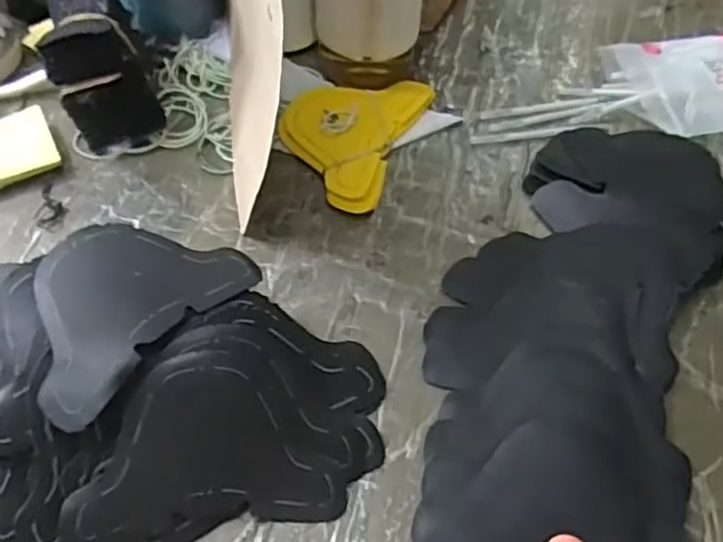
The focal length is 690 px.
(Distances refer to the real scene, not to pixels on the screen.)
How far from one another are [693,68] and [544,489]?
355 millimetres

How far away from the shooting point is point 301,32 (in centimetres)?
55.1

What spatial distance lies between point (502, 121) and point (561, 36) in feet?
0.416

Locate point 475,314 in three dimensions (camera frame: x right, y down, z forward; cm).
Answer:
(6.9, 2.7, 42.2)

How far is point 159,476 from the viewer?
343 millimetres

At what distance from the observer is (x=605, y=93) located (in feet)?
1.814

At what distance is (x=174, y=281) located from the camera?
37.8cm

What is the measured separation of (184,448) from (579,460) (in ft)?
0.676

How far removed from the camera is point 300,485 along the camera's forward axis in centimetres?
35.5

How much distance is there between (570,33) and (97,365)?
1.558 ft

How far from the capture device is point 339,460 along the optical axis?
36.2 cm

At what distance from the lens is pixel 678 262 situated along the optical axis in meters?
0.440

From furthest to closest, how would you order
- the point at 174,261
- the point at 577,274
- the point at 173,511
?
the point at 577,274 > the point at 174,261 > the point at 173,511

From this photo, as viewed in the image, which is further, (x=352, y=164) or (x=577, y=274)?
(x=352, y=164)

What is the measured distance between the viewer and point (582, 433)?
0.373 m

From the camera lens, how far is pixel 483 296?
0.429 meters

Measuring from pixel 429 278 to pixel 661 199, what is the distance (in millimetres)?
168

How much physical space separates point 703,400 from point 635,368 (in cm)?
4.4

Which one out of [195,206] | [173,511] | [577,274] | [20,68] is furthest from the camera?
[20,68]

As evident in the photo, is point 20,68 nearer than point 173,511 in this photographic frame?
No

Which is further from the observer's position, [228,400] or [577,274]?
[577,274]

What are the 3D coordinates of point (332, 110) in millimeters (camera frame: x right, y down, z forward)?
(-22, -121, 522)

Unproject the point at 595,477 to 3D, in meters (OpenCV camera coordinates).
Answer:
(0.123, 0.108, 0.363)
